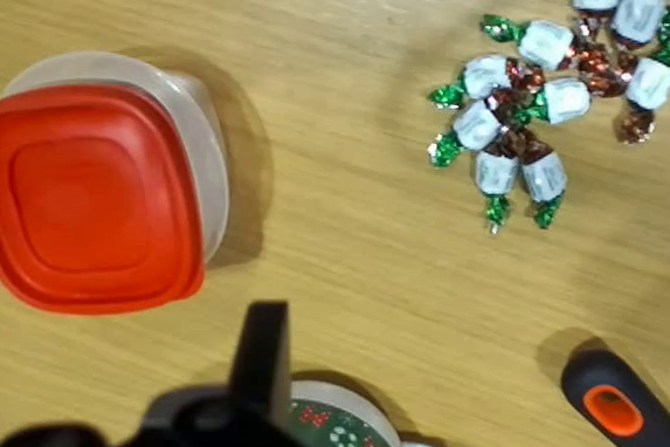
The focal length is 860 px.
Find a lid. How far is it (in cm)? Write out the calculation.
Location: (85, 193)
Opposite edges: (58, 85), (107, 313)
Size in the image = √((107 − 58)² + (313 − 85)²) = 233 px
Physical size ≈ 11.5 cm
Depth = focal length × physical size / size in the image = 860 × 11.5 / 233 = 42.4 cm
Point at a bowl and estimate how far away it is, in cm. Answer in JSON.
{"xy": [204, 146], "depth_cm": 40.7}
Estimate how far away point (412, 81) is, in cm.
44.4
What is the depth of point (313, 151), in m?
0.470
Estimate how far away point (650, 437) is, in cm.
46.6
